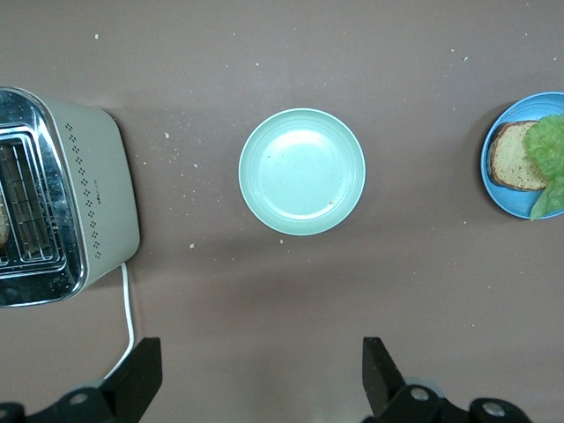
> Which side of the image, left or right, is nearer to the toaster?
left
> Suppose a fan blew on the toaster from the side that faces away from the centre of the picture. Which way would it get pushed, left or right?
right
